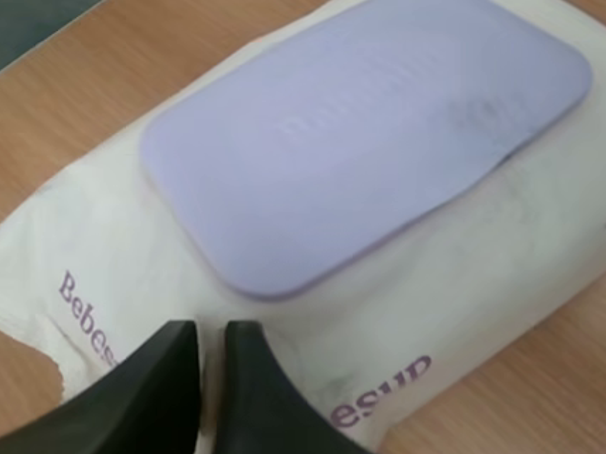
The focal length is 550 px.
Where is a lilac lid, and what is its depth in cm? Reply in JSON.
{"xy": [364, 122], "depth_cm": 14.1}
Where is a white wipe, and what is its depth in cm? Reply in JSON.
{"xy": [81, 275], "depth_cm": 14.7}
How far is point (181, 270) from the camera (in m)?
0.135
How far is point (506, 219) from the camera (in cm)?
13.2
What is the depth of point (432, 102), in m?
0.141
